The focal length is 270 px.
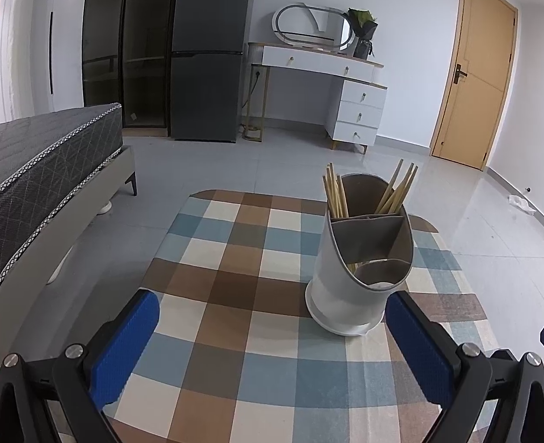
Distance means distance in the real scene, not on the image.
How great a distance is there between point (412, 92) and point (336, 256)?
2477mm

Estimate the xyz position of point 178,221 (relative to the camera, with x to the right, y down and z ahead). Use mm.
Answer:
(-173, 1, 478)

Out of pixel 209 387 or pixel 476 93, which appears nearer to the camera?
pixel 209 387

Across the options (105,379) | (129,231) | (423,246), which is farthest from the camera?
(129,231)

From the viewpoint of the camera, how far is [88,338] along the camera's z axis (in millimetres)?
559

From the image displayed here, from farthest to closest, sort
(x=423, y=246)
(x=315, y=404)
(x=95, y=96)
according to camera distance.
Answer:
1. (x=95, y=96)
2. (x=423, y=246)
3. (x=315, y=404)

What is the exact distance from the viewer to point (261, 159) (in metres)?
1.640

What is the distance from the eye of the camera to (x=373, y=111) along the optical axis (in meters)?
1.726

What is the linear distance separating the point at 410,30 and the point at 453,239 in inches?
73.05

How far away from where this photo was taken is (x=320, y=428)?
21.8 cm

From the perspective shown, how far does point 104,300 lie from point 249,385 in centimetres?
64.4

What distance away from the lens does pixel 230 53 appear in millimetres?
1431

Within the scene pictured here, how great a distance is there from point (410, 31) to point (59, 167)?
8.581 feet

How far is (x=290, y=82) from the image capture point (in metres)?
2.032

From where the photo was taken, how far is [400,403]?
0.239 metres

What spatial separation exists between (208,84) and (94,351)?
179.6 centimetres

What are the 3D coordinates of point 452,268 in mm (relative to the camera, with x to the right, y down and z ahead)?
(369, 96, 450)

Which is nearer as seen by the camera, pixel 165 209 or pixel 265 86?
pixel 165 209

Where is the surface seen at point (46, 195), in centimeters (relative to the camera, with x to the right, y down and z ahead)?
(-63.1, -7.1, 54.9)

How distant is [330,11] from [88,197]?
210.8 cm

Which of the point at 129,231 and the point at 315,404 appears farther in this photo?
the point at 129,231

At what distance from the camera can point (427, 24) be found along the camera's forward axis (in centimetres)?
159.8

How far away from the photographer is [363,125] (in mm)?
1794
